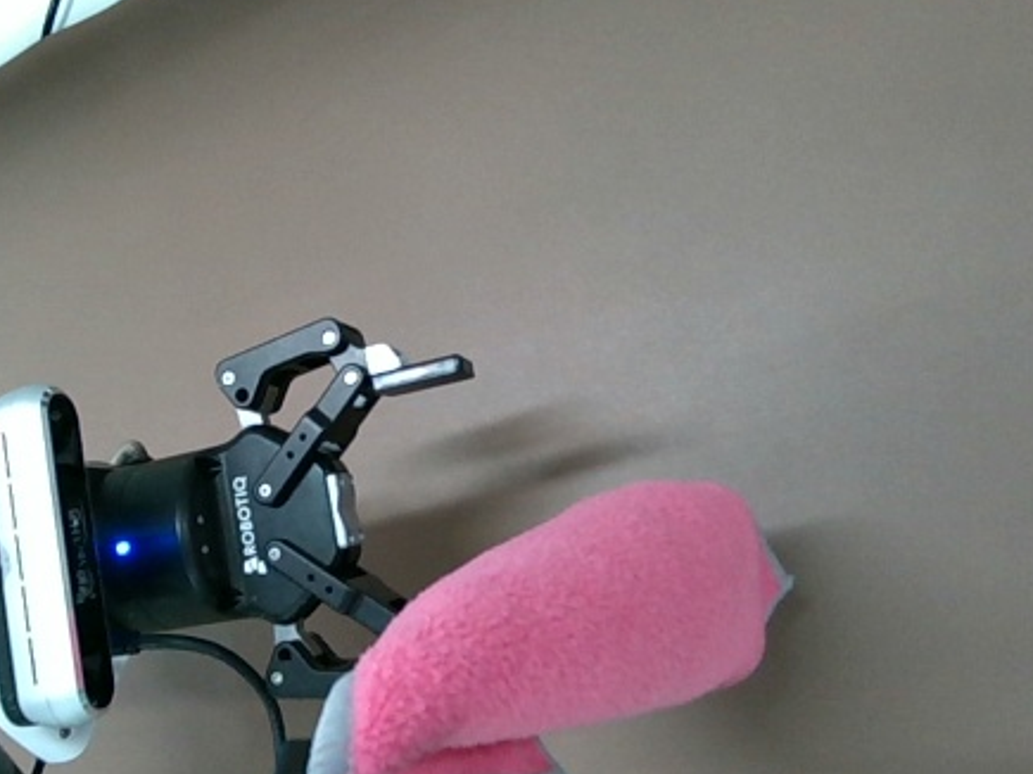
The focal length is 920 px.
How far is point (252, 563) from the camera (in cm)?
36.7
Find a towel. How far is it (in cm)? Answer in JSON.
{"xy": [554, 642], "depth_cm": 16.1}
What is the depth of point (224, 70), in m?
0.625
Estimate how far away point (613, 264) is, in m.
0.500
